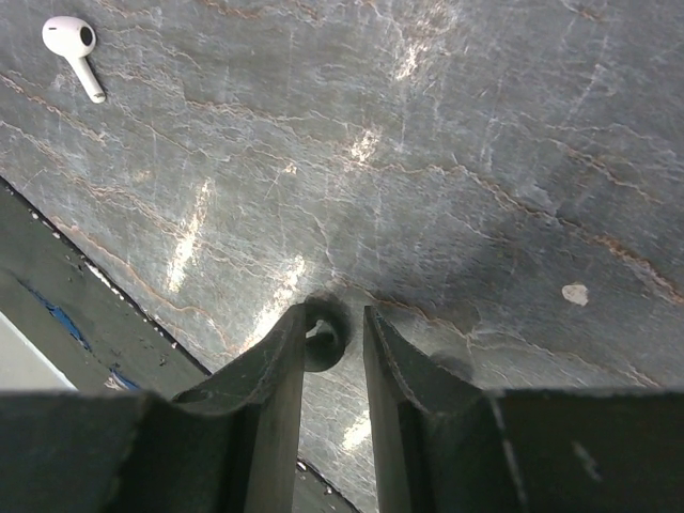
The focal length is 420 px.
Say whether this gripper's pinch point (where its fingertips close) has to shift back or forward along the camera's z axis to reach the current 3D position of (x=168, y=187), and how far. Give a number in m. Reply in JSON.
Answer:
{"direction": "forward", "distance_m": 0.030}

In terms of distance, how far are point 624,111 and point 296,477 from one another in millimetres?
205

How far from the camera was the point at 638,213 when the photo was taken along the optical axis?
10.3cm

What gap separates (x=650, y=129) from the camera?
96mm

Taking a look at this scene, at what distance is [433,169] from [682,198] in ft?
0.199

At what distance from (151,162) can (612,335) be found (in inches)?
7.13

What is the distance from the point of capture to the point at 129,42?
16.0cm

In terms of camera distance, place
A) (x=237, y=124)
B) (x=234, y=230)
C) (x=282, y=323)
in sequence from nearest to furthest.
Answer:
(x=282, y=323), (x=237, y=124), (x=234, y=230)

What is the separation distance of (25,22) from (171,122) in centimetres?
9.0

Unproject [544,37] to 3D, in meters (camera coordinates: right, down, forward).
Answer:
(0.049, -0.053, 0.099)

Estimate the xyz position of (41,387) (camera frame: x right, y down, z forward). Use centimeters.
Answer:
(-23.5, 10.2, 32.5)

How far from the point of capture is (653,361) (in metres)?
0.114

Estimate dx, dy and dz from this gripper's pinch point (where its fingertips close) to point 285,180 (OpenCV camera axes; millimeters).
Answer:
(-17, -48, 0)

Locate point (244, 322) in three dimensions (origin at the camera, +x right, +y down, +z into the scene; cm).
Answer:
(-4.3, 2.9, 18.8)

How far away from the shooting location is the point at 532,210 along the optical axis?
0.376ft

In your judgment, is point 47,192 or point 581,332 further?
point 47,192

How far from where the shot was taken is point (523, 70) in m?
0.104

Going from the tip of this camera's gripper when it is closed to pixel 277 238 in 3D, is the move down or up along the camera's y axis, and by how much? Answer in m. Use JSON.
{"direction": "up", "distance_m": 0.028}

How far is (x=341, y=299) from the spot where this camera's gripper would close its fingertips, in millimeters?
10

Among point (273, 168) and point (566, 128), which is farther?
point (273, 168)

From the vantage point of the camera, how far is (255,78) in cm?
14.0

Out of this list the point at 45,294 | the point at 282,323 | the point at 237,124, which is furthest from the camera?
the point at 45,294

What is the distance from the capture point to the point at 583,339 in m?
0.121

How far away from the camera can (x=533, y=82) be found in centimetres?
10.4

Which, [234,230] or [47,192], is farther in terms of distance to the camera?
[47,192]

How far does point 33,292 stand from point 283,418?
261mm
